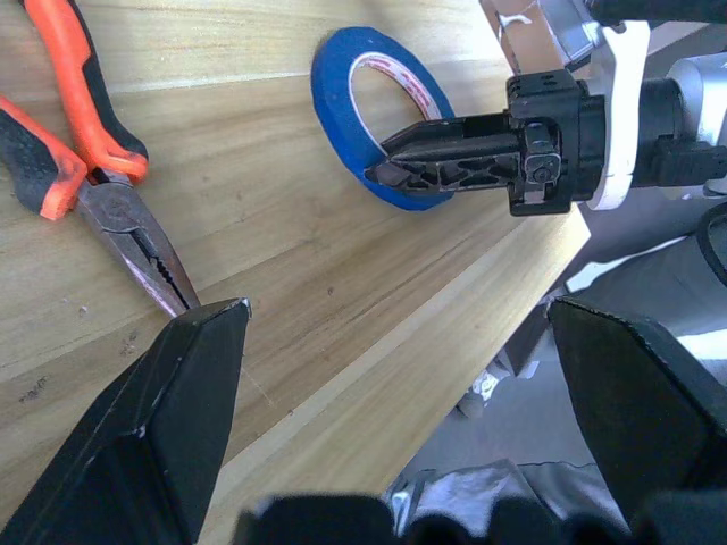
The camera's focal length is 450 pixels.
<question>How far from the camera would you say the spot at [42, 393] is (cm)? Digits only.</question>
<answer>12.3</answer>
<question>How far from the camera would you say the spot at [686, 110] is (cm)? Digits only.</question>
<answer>18.1</answer>
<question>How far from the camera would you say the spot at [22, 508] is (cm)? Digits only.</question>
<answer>5.3</answer>
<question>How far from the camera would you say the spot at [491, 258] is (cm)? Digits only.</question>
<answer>29.4</answer>
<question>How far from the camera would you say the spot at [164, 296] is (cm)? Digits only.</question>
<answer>14.2</answer>
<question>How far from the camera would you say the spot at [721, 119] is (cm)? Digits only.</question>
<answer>17.6</answer>
